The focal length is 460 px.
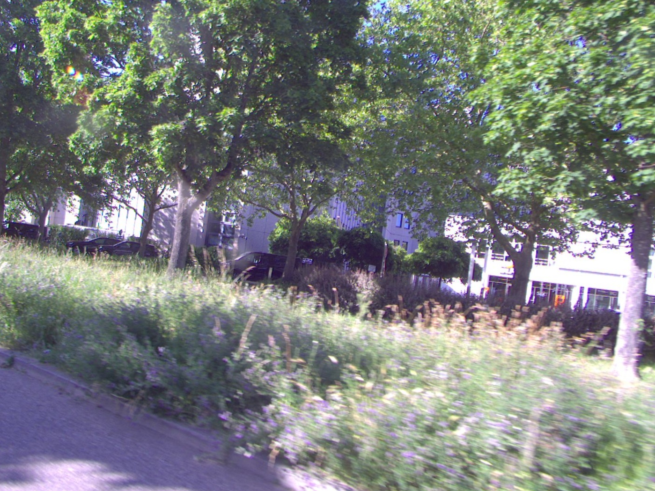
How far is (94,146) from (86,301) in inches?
413

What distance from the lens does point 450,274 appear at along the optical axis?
104ft

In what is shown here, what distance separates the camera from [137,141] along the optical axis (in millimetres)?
10764

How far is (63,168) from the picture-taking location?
19333mm

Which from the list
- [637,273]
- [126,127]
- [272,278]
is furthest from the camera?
[272,278]

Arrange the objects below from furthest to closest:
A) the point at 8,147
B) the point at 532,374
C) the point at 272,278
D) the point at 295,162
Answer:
the point at 272,278, the point at 8,147, the point at 295,162, the point at 532,374

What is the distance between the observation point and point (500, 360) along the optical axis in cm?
388

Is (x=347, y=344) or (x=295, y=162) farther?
(x=295, y=162)

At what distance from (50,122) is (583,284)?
41.5 m

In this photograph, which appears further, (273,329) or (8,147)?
(8,147)

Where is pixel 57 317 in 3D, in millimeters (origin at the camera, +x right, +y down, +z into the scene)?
(-3334, 847, 5440)

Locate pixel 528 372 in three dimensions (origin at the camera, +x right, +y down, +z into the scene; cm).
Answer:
(182, 112, 433)

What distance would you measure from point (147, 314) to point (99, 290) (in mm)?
3056

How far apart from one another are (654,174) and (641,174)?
0.17m

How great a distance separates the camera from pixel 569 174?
8.26 metres

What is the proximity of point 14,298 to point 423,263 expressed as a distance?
27608 mm

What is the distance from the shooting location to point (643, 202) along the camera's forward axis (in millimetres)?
8865

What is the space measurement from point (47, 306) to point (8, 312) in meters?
0.44

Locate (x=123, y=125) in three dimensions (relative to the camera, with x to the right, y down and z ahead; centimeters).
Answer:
(-483, -274, 1068)

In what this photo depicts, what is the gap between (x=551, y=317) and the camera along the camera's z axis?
621 inches

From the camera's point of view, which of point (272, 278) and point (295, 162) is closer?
point (295, 162)

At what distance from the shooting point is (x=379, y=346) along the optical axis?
16.4 ft

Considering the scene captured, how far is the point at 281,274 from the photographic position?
969 inches
